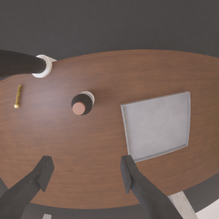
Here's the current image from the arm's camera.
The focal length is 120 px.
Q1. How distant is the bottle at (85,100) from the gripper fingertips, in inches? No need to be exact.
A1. about 8 inches

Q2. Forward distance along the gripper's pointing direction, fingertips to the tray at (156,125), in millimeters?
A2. about 328 millimeters

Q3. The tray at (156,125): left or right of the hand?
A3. right

